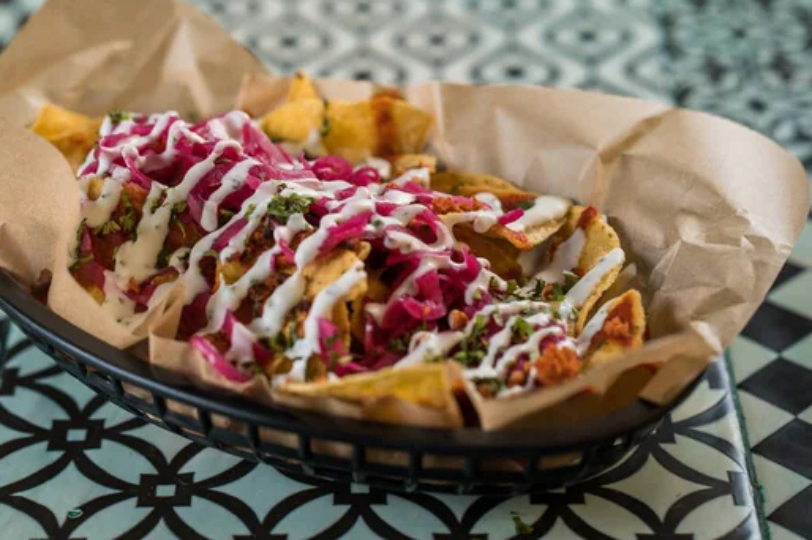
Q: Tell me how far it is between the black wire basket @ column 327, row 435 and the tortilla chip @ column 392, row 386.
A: 2.4 cm
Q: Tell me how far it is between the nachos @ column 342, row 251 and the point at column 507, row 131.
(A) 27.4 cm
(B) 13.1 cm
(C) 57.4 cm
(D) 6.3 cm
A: B
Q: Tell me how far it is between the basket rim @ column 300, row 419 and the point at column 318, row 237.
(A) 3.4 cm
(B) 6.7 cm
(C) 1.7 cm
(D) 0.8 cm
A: B
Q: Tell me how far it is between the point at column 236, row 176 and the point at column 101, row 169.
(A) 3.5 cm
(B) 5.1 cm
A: B
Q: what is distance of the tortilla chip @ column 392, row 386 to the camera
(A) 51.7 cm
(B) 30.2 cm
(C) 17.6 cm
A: A
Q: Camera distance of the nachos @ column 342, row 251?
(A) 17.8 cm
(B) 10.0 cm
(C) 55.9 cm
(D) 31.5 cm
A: C
